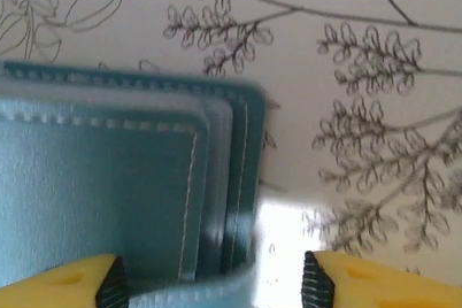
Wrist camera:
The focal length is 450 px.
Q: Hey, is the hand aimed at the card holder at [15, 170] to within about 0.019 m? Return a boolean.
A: false
